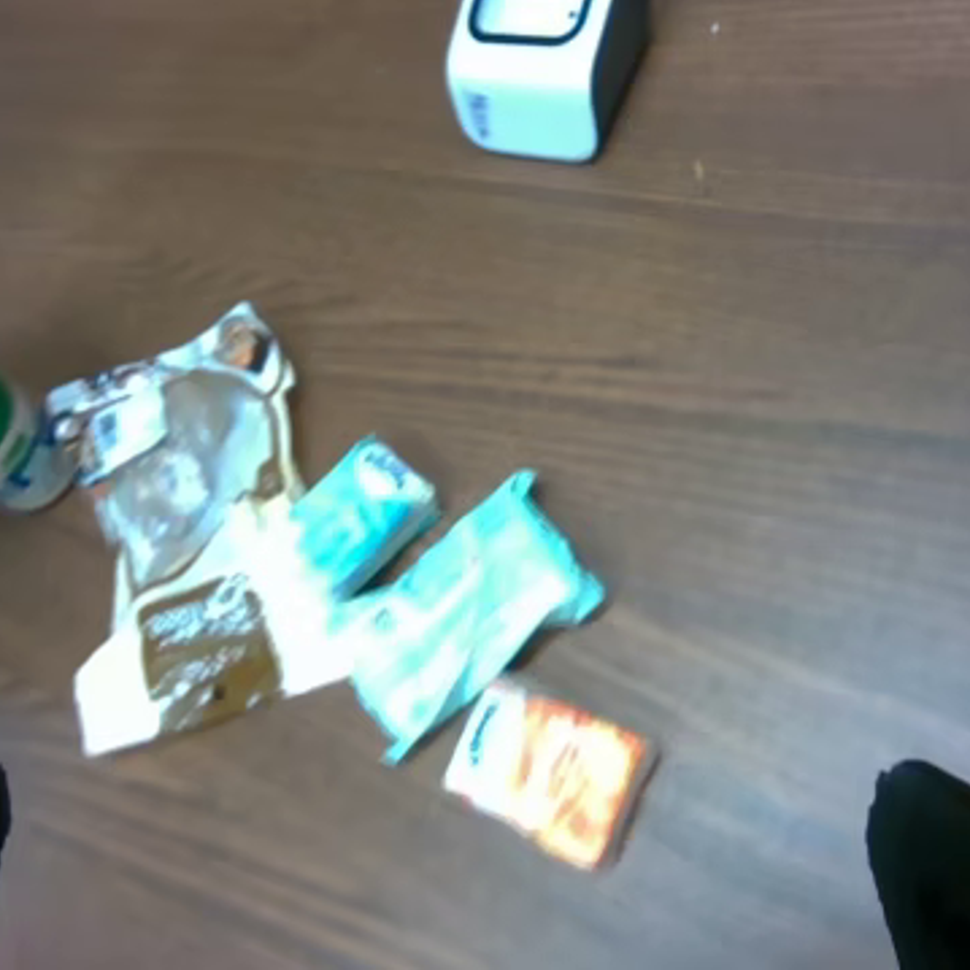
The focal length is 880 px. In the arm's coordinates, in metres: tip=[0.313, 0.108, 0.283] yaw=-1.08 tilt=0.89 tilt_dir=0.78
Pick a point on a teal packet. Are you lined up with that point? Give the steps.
Teal packet: pixel (436, 633)
Spot straight below the gripper: (704, 847)
Error right in the image ≈ -0.109 m
Error up in the image ≈ 0.090 m
Image right, in the arm's axes = (cos(yaw), sin(yaw)) = (cos(-1.08), sin(-1.08)) = (0.471, -0.882)
Image up, in the arm's axes = (-sin(yaw), cos(yaw)) = (0.882, 0.471)
Move = error right × image right + error up × image up = -0.109 × (0.471, -0.882) + 0.090 × (0.882, 0.471) = (0.028, 0.139) m
Target = tip + move = (0.313, 0.108) + (0.028, 0.139) = (0.341, 0.247) m
Distance to move = √(0.028² + 0.139²) = 0.142 m
Lined up (within 0.02 m)? 0.142 ≥ 0.02, so no
